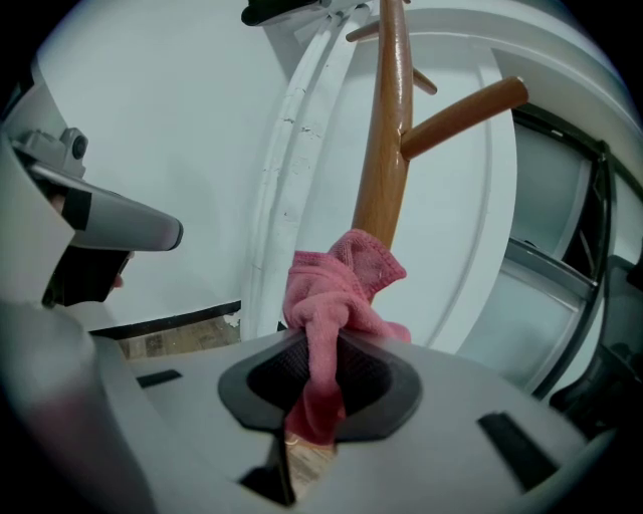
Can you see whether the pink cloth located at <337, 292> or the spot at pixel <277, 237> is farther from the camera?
the spot at pixel <277, 237>

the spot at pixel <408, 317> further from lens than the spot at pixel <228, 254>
no

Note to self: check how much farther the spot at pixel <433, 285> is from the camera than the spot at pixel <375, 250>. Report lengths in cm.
28.5 cm

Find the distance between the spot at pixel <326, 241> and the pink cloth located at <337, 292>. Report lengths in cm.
51.1 cm

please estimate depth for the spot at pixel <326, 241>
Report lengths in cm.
60.3 cm

